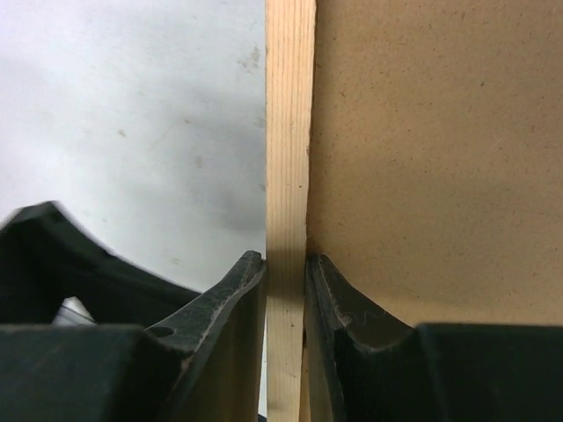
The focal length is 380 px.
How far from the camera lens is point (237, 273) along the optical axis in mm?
114

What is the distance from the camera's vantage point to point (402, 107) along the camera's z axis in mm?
131

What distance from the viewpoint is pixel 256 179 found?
0.281m

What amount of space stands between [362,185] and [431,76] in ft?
0.148

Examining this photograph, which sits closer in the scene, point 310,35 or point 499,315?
point 310,35

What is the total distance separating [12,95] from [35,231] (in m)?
0.260

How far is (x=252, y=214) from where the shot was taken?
29.4cm

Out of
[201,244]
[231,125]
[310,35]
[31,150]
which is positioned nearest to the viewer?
[310,35]

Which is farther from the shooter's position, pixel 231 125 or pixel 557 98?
pixel 231 125

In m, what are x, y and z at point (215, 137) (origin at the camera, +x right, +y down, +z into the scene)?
(-0.049, -0.054, 0.283)

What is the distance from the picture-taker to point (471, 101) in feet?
0.421

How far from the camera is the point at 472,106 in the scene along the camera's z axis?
129mm

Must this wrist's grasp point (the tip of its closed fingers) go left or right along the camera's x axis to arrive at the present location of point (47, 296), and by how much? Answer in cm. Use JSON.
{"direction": "left", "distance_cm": 11.5}

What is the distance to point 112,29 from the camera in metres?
0.288

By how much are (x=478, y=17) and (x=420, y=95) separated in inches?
1.10

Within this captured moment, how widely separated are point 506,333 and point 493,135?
0.123 metres

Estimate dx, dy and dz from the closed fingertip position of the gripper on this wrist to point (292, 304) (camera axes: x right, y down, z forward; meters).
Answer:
(0.003, 0.019, 0.001)

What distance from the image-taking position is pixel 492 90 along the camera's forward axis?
126 millimetres

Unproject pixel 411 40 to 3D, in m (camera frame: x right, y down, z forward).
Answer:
(0.041, -0.054, 0.120)

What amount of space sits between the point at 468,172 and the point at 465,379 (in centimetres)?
12.9

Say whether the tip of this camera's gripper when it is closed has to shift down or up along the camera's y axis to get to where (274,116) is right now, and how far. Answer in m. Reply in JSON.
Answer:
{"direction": "up", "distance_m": 0.050}

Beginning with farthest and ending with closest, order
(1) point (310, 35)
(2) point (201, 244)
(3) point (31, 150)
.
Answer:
(3) point (31, 150), (2) point (201, 244), (1) point (310, 35)

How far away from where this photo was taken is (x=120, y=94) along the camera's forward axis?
30.8 centimetres

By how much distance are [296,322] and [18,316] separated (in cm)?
12.1

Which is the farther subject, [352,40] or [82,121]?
[82,121]

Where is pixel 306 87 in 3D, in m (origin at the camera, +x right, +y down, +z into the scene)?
(0.008, -0.040, 0.123)

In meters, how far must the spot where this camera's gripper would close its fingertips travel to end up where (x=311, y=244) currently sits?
0.015
